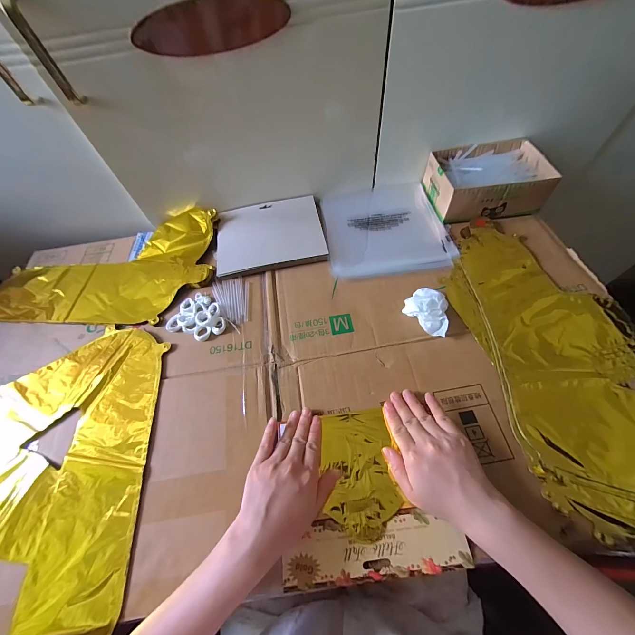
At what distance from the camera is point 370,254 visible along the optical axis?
1.642 feet

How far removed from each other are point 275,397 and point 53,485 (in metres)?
0.287

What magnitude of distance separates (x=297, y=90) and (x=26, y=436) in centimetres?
77.7

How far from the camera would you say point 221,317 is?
451 mm

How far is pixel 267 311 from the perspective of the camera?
45.9 cm

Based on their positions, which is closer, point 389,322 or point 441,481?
point 441,481

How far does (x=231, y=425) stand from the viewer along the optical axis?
370mm

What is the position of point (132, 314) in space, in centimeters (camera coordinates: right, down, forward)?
(-30.7, -0.5, 46.6)

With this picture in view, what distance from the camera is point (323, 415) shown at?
0.369m

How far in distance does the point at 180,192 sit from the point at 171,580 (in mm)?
623

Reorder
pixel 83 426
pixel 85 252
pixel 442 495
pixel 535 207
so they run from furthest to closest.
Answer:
1. pixel 85 252
2. pixel 535 207
3. pixel 83 426
4. pixel 442 495

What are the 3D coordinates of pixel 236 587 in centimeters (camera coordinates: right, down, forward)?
(-7.1, 23.8, 24.7)

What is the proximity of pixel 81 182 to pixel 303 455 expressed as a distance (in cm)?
133.4

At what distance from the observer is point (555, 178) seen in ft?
1.542

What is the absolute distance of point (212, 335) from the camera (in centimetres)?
44.0

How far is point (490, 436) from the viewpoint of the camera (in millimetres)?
344

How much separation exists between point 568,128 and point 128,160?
823mm

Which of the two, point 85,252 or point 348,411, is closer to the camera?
point 348,411

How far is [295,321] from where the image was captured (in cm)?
44.4

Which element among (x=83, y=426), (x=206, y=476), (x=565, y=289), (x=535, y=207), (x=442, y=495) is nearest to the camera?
(x=442, y=495)

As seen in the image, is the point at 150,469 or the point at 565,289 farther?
the point at 565,289

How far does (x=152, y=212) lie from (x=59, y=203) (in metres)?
0.773

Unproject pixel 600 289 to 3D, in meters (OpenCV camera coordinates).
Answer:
(0.436, -0.044, 0.433)
